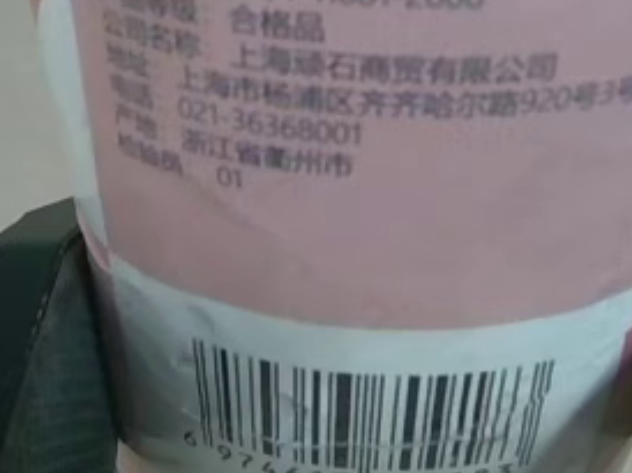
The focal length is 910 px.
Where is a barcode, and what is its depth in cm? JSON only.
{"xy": [358, 423], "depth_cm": 6.5}
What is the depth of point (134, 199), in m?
0.063
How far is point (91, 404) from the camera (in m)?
0.076
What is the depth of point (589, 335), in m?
0.064
